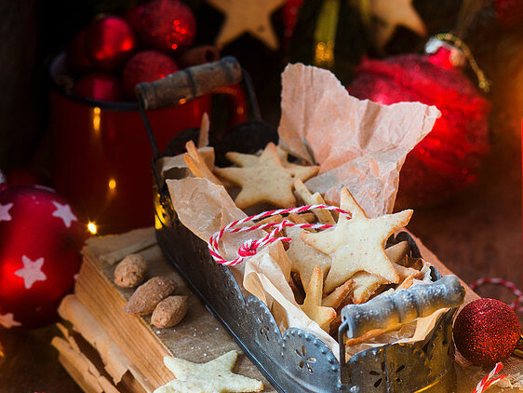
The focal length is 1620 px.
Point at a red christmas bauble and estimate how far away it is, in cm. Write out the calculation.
Location: (448, 131)
Opposite edges: (397, 54), (462, 187)
Apparent span = √((462 - 397)² + (187 - 54)²) = 148 px
Actual span ≈ 8.9 cm
Distance = focal length · actual span / apparent span = 1620 · 8.9 / 148 = 97.4 cm
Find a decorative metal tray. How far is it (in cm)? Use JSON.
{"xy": [301, 350], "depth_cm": 72.7}
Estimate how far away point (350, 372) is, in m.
0.72
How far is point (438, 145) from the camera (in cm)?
95.7
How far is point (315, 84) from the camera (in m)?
0.85
